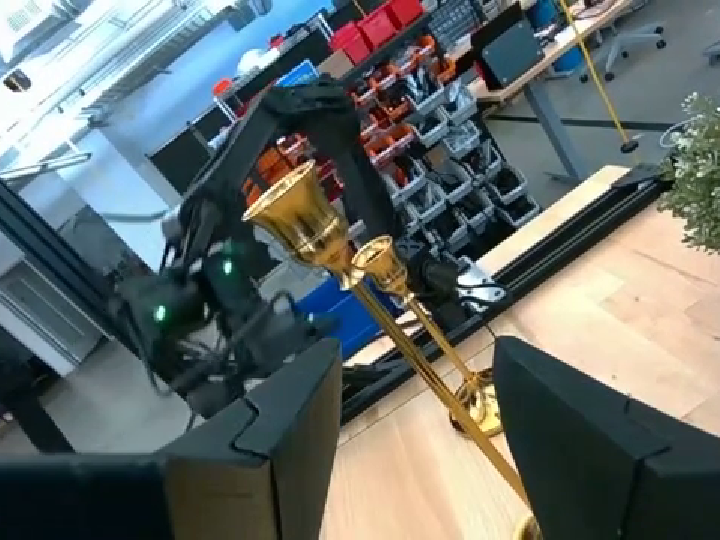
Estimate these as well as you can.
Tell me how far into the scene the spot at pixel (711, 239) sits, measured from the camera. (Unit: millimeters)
387 mm
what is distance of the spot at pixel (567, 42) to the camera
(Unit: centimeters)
204.3 cm
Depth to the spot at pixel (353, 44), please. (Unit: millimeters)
2121 mm
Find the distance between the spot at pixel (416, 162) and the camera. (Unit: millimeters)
2323 mm
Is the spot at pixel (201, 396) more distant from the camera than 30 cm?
yep
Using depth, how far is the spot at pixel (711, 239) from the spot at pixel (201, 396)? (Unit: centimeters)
47.8 cm
